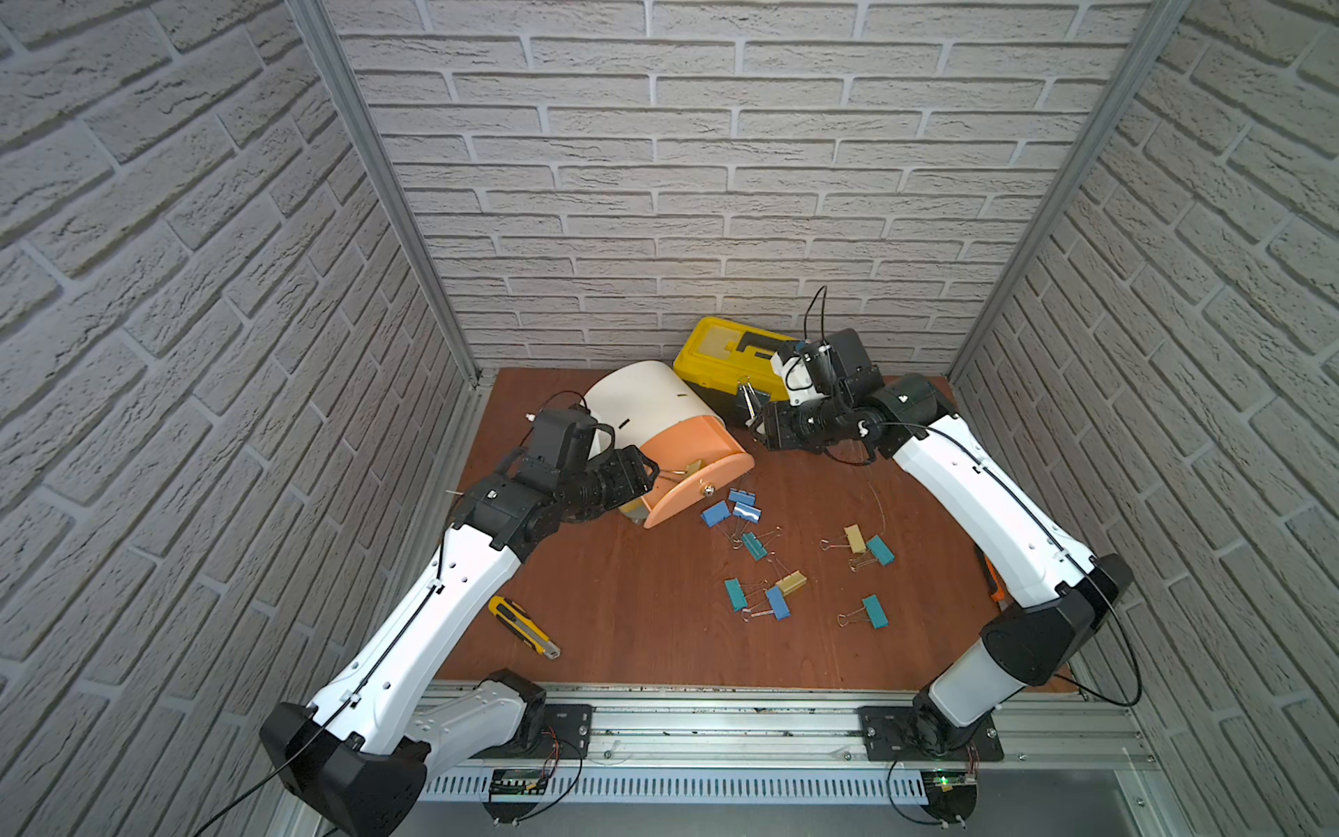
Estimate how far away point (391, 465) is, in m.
0.94
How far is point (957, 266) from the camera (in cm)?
104.6
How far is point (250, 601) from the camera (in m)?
0.64
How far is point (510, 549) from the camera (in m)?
0.47
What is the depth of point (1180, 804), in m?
0.70
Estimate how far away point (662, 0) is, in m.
0.71
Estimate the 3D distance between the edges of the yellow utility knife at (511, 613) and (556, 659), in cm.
10.8
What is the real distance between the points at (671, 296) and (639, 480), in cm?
58.5
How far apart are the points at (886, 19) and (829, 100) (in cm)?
11.9
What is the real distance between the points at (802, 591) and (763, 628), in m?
0.10
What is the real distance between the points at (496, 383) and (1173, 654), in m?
1.32
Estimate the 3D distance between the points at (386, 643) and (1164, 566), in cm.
96.8
